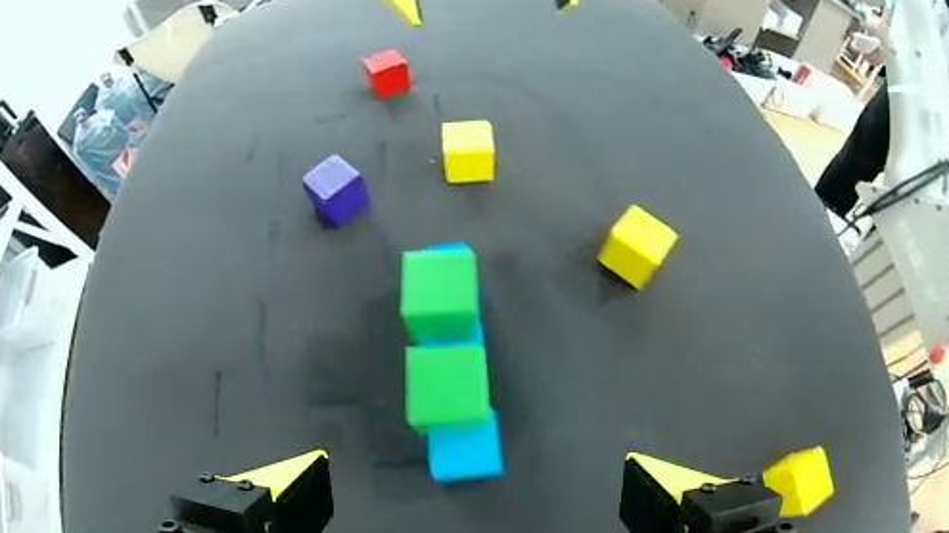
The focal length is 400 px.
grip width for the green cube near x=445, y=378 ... 3.0 cm
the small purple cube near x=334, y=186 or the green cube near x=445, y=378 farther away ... the small purple cube
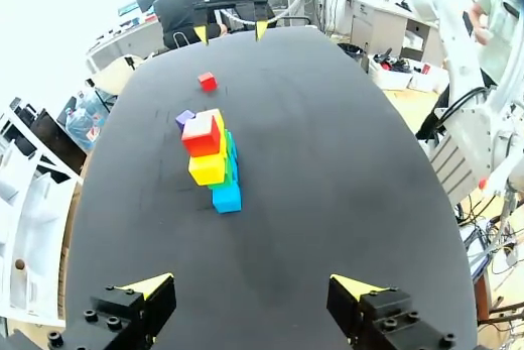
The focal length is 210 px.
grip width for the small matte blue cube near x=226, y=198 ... 3.5 cm
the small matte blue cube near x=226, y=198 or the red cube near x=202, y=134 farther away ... the small matte blue cube
